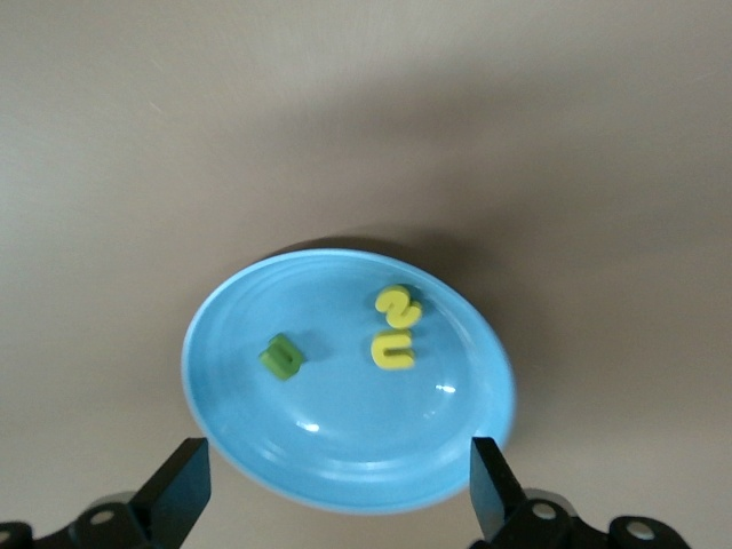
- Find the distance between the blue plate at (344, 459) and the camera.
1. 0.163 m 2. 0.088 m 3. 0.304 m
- 3
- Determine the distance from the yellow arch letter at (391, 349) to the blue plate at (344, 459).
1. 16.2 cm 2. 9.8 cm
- 2
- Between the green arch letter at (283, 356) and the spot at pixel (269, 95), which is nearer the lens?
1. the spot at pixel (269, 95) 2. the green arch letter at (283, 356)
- 1
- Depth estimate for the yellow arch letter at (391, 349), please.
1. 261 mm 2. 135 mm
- 1
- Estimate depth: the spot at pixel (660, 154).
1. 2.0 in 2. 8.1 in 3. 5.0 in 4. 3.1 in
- 2
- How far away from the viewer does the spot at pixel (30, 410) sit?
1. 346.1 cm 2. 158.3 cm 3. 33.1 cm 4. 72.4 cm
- 3
